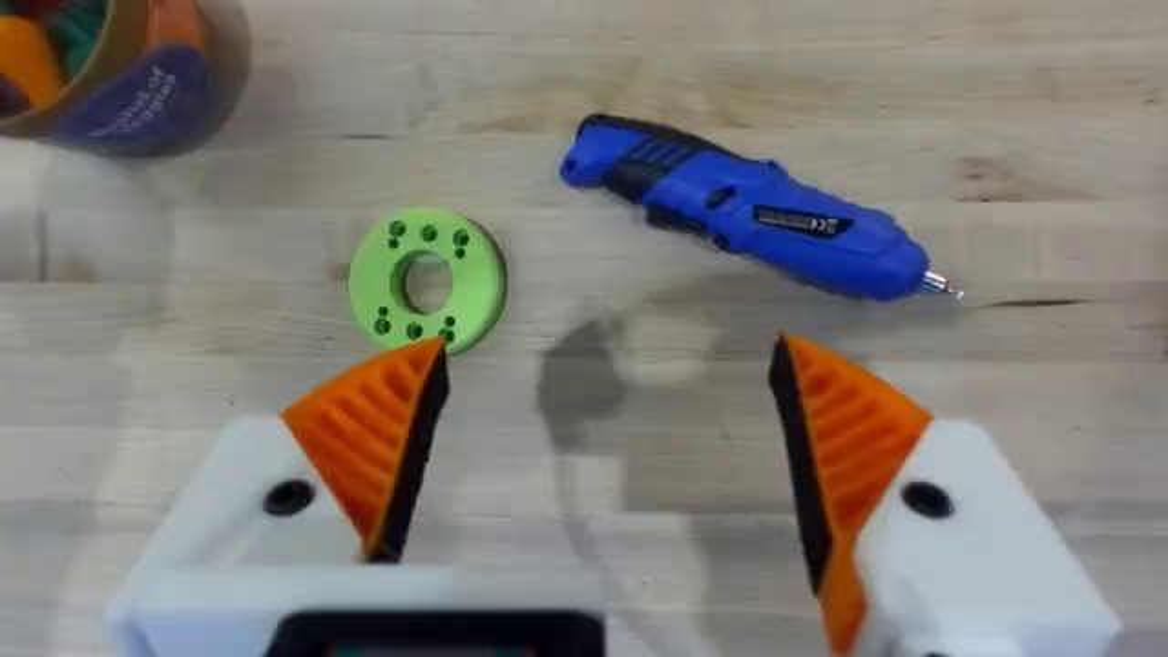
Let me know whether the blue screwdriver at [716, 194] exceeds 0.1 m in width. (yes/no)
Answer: no
